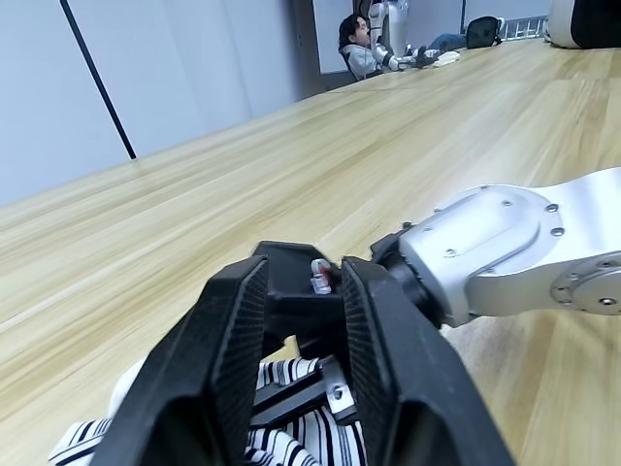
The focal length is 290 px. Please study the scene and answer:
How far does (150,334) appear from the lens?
27.2cm

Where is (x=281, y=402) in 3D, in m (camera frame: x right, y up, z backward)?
(-0.017, -0.084, -0.162)

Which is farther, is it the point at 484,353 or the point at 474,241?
the point at 484,353

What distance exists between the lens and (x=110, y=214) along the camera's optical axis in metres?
0.52

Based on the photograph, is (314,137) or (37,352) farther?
(314,137)

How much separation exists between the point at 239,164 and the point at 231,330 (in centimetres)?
64.7

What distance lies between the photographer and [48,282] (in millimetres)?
365

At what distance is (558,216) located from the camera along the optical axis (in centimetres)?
13.2

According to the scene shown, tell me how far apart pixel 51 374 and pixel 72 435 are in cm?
7.6

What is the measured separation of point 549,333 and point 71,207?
2.458 feet

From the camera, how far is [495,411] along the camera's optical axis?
17.8cm

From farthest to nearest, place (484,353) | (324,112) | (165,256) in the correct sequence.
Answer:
(324,112) > (165,256) > (484,353)

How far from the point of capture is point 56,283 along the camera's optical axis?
360mm

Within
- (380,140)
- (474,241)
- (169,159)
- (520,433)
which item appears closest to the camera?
(474,241)

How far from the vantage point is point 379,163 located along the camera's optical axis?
543 millimetres

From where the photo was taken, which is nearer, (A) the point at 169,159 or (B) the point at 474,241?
(B) the point at 474,241

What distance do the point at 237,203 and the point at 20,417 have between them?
353 mm

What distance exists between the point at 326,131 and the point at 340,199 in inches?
16.64

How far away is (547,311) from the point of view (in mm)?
230

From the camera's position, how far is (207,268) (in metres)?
0.35

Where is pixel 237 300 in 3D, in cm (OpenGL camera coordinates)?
(-1.8, -1.2, -7.0)

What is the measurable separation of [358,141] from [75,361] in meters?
0.62

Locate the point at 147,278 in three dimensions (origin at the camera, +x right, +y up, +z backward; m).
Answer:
(-0.194, -0.034, -0.345)
